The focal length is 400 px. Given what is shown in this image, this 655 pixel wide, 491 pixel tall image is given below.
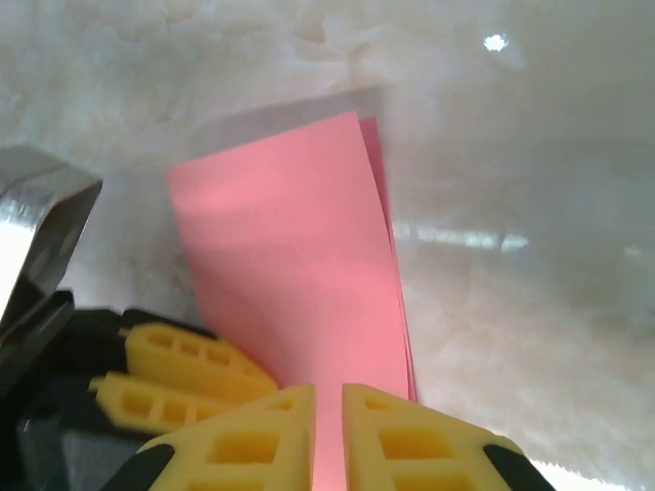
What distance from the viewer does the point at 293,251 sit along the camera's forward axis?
0.527ft

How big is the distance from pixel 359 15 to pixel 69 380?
0.501 ft

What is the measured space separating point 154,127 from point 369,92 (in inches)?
4.44

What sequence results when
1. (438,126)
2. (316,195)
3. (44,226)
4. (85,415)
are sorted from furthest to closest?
(316,195), (438,126), (85,415), (44,226)

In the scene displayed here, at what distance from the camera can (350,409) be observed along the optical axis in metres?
0.07

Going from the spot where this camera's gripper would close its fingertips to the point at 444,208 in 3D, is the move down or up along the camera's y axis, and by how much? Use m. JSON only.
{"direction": "up", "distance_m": 0.049}

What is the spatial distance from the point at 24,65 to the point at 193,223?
0.17m

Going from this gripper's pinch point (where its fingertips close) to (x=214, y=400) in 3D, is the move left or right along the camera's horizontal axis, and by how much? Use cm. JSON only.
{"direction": "left", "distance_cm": 4.1}

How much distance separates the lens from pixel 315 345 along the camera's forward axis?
16.0 cm

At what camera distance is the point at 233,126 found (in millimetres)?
171

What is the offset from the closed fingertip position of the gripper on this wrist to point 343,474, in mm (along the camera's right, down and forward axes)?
(6, 54, 65)

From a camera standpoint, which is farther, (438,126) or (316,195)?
(316,195)

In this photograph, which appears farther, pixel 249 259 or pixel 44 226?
pixel 249 259

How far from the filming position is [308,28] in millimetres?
151

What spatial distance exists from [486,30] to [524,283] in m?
0.08

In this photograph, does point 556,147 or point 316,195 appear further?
point 316,195

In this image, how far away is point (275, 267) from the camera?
16.5 centimetres

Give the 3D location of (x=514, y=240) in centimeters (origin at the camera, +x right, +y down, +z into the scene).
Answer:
(5.7, -0.3, 12.3)

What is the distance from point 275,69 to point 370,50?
0.133 feet

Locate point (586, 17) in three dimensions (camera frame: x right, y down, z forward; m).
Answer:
(0.072, -0.064, 0.110)

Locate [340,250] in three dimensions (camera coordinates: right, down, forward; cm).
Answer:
(0.5, 0.0, 15.2)

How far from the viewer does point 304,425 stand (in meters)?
0.07

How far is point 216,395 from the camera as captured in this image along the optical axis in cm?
14.8

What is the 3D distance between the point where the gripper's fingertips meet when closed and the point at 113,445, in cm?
6.2

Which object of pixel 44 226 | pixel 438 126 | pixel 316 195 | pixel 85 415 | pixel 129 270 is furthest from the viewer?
pixel 129 270

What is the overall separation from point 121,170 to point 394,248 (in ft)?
0.50

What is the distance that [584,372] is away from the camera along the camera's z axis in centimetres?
11.7
